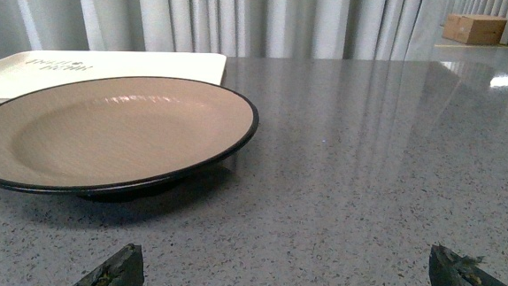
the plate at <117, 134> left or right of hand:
Left
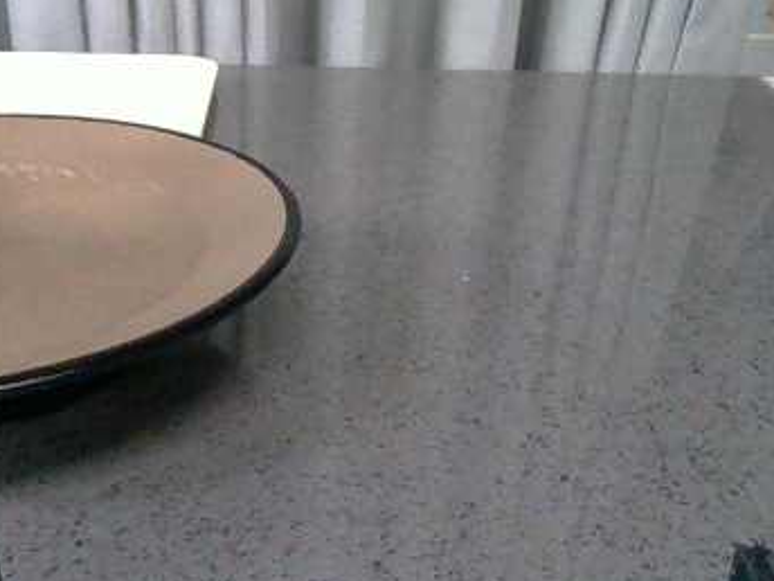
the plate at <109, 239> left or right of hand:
Left
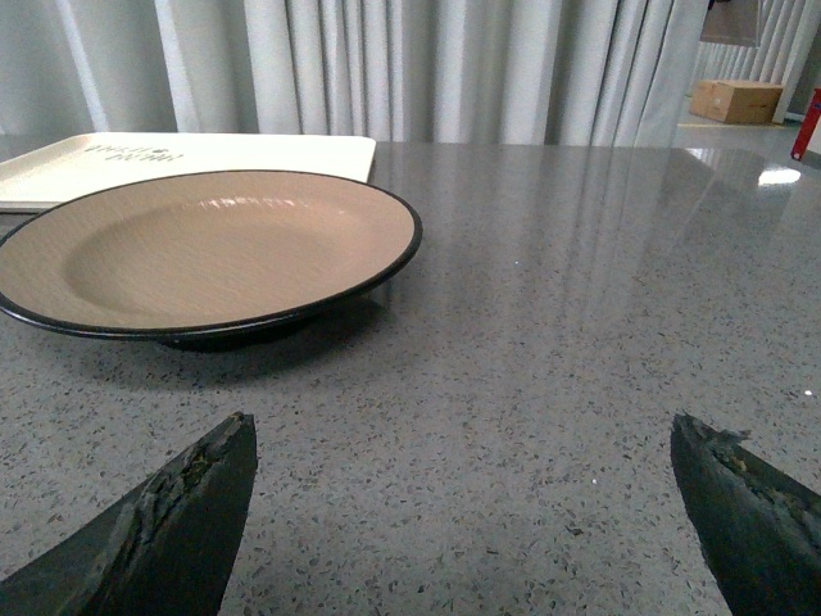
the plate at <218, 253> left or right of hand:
Left
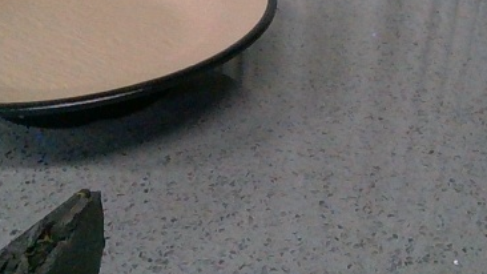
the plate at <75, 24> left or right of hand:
Left
